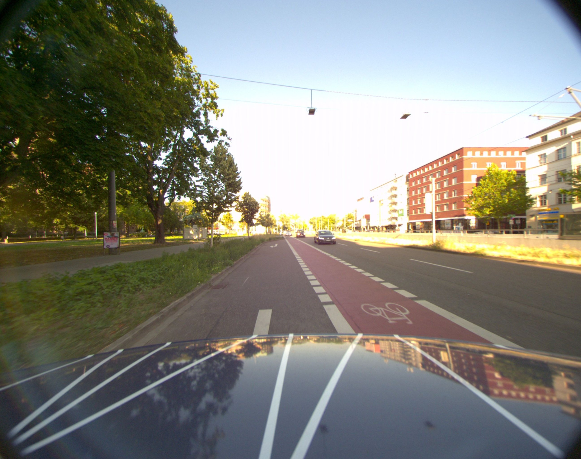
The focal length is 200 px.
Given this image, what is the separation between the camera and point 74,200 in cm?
1837

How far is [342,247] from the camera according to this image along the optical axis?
58.6 ft

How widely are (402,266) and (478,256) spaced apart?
3872 mm

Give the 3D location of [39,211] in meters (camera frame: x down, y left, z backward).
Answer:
(-1.49, 18.00, -14.59)

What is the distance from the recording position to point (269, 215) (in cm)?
5622

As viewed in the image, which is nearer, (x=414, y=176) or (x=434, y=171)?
(x=434, y=171)

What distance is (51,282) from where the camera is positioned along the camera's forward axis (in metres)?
5.29

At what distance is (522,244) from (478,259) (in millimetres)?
5325

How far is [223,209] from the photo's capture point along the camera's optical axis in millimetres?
12975

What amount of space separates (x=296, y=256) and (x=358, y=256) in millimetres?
3671

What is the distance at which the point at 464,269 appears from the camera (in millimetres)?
7505

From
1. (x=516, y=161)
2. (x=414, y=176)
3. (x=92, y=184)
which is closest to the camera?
(x=92, y=184)

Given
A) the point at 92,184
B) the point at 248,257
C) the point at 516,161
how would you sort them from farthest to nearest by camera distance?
1. the point at 516,161
2. the point at 92,184
3. the point at 248,257

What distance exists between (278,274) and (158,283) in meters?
3.86

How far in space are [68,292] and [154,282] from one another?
5.56 ft

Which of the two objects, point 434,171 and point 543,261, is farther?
point 434,171

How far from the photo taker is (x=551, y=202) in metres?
32.5

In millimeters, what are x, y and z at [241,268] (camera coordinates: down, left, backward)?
(1705, 2365, -9579)

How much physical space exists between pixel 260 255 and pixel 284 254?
5.55 ft

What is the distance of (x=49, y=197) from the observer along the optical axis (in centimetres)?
1558

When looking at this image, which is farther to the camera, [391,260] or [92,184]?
[92,184]

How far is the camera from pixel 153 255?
39.8 feet

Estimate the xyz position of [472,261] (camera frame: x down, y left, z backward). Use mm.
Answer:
(1308, -8035, -9084)
